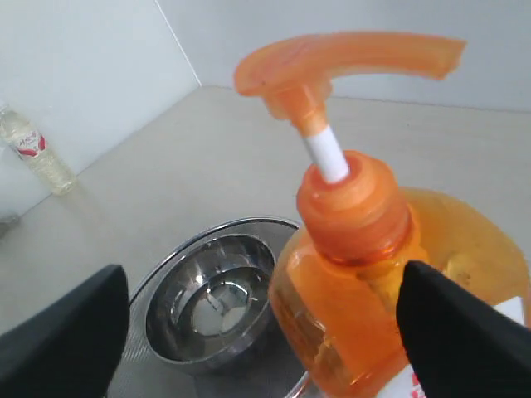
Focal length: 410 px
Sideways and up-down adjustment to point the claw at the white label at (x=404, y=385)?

It needs 49 mm right and 44 mm down.

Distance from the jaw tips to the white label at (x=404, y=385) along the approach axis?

7 mm ahead.

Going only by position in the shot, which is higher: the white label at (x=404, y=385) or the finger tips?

In the shot, the finger tips appear higher than the white label at (x=404, y=385).

